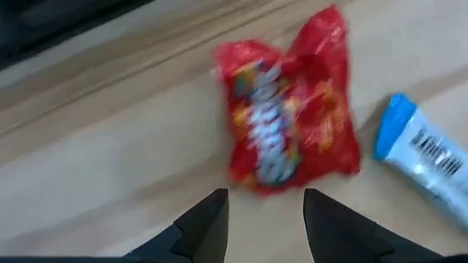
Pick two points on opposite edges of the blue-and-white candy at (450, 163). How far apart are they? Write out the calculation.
Real span ~ 2.9 cm
Edge pixels: (426, 191), (464, 148)
Apparent span = sqrt((464 - 426)**2 + (191 - 148)**2) = 57 px
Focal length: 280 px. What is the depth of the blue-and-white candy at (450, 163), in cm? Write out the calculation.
Distance from the camera = focal length * real span / apparent span = 280 * 2.9 / 57 = 14.2 cm
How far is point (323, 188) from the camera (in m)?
0.144
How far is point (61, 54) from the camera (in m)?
0.123
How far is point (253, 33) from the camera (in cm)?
12.9
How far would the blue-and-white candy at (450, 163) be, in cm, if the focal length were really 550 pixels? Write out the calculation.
Distance from the camera = focal length * real span / apparent span = 550 * 2.9 / 57 = 28.0 cm
